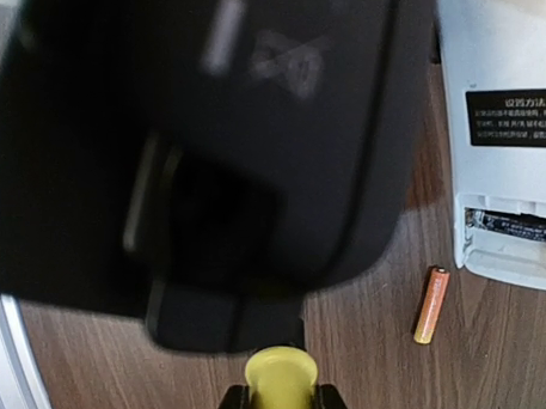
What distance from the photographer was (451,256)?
0.706 ft

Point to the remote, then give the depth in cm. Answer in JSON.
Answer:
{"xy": [526, 58], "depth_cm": 9.1}

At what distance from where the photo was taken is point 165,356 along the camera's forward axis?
0.21 meters

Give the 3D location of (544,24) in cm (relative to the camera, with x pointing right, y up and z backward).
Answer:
(7.2, 4.7, -8.3)

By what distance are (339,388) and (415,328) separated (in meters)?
0.06

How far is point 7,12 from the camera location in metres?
0.18

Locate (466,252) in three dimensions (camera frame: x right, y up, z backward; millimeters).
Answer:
(69, -18, -133)

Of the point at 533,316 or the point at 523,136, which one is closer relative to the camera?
the point at 523,136

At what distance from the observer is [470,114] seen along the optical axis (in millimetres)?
111

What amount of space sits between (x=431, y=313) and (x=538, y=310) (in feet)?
0.29

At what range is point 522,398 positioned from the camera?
9.34 inches

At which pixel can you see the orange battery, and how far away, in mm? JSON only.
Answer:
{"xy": [433, 306], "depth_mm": 215}

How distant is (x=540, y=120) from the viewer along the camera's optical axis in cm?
9.5

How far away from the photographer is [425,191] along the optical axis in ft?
0.68

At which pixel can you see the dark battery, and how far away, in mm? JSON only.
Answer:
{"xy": [526, 225], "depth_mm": 113}

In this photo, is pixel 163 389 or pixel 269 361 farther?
pixel 163 389

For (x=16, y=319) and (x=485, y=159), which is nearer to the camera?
(x=485, y=159)

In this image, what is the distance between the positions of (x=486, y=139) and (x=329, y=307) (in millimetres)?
134

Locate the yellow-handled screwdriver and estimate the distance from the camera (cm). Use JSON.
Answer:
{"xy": [280, 385], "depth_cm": 8.8}

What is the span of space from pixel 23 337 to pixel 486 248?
0.25 m

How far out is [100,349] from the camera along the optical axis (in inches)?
8.38
